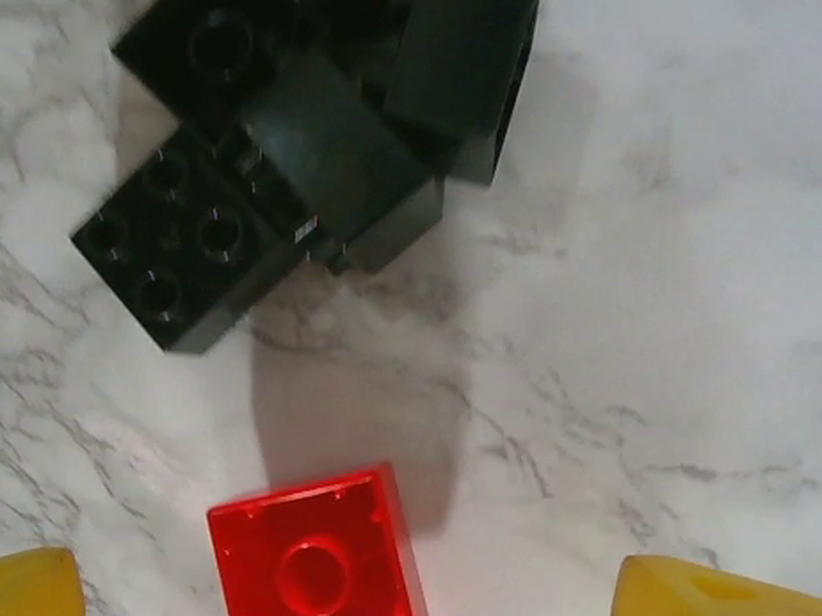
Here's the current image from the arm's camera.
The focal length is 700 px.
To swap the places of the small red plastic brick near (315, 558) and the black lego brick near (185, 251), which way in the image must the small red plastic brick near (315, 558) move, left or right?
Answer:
Left.
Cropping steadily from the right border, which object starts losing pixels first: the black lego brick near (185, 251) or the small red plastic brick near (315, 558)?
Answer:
The small red plastic brick.
